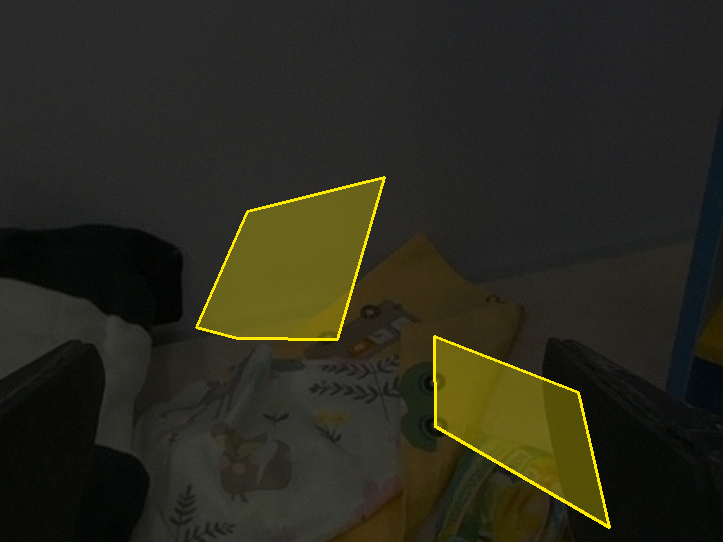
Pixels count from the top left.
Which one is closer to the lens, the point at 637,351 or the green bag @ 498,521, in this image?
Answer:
The green bag @ 498,521
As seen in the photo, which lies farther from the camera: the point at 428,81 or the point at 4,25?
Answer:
The point at 428,81
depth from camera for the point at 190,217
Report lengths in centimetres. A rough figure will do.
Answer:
Roughly 68 cm
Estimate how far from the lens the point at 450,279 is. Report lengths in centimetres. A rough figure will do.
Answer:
Roughly 73 cm
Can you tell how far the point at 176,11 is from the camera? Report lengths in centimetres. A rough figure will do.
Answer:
Roughly 58 cm
